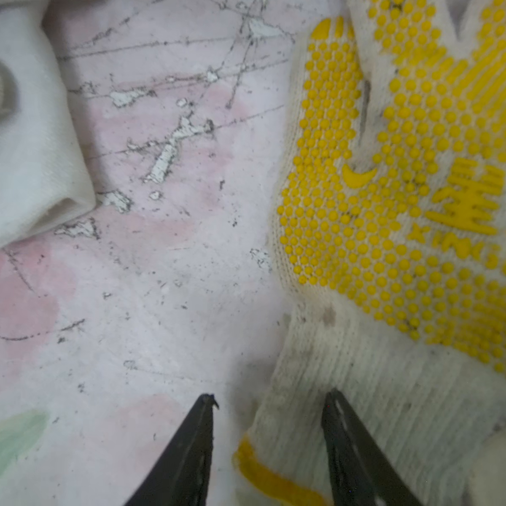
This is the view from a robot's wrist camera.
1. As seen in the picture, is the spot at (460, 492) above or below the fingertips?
below
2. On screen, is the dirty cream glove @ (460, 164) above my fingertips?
yes
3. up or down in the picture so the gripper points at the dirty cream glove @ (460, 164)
up
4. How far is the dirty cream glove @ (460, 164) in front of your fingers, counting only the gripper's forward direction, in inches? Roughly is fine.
1
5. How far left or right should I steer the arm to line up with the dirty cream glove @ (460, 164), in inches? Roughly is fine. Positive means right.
2
